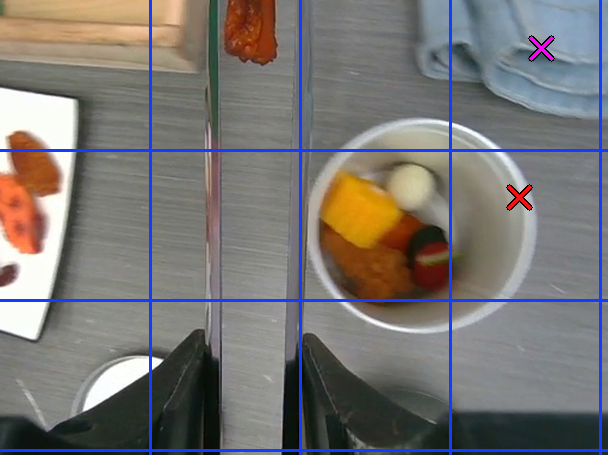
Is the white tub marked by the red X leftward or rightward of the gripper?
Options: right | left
right
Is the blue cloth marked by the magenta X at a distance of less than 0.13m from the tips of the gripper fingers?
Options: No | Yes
No
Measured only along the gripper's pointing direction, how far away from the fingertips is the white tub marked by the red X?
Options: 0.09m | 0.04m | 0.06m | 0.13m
0.09m
